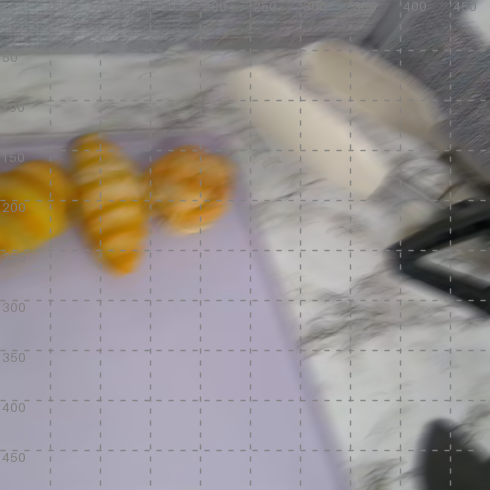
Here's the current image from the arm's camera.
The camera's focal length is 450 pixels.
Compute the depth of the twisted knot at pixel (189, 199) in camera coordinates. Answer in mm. roughly 425 mm
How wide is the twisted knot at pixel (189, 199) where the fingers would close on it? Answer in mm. roughly 88 mm
